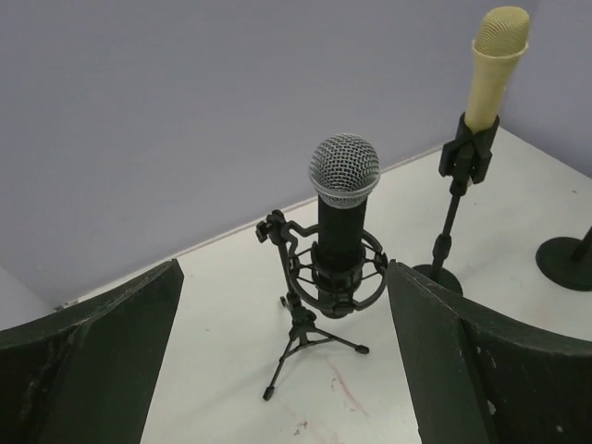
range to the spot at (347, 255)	315 mm
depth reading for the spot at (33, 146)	542 mm
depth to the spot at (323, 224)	295 mm
